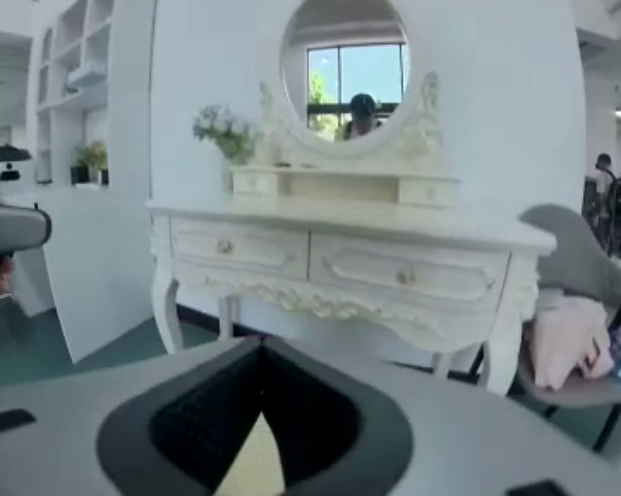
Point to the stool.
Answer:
(254, 474)

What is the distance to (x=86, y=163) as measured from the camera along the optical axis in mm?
1161

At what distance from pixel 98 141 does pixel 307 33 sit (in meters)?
1.36

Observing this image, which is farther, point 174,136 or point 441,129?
point 174,136

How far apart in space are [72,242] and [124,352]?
22.96 inches

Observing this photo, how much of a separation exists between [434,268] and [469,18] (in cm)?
86.9

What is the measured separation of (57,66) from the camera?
0.86 metres

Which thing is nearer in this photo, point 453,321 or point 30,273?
point 453,321

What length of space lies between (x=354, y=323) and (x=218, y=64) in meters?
1.21

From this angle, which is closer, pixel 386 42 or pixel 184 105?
pixel 386 42

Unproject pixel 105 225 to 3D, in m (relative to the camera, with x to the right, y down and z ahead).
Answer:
(-0.922, -0.075, 0.949)

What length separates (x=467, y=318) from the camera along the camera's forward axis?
1.629ft

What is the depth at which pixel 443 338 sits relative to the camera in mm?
520

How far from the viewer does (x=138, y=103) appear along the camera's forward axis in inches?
37.29

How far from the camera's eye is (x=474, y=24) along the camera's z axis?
2.089ft

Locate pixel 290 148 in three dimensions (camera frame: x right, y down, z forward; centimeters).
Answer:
(-6.5, -35.8, 88.8)

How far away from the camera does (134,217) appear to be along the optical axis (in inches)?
43.28

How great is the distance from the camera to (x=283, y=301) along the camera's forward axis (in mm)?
615
